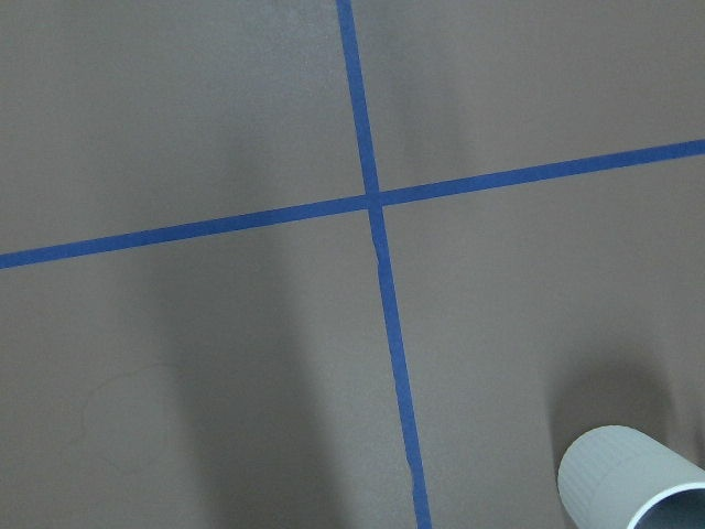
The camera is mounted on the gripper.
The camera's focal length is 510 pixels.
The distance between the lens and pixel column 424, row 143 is 14 inches.
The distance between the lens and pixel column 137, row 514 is 14 inches.
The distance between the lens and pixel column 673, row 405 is 14 inches.
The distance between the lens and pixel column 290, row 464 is 14 inches.
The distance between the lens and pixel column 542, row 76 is 14 inches.
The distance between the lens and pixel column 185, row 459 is 14 inches.
